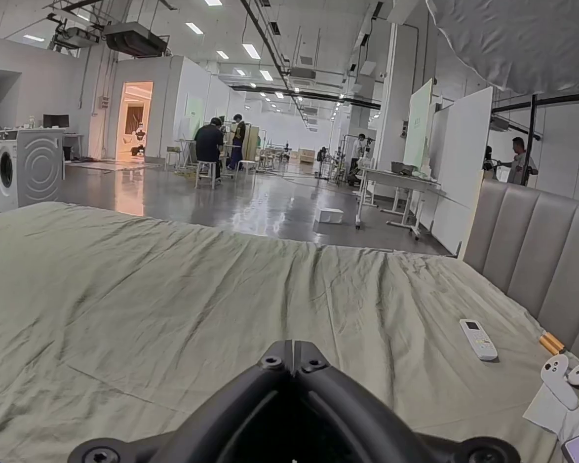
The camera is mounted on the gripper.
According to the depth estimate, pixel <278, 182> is 6.0 m from the camera.
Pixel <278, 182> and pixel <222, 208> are 2.7 m apart.
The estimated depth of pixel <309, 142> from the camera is 7.2 m.
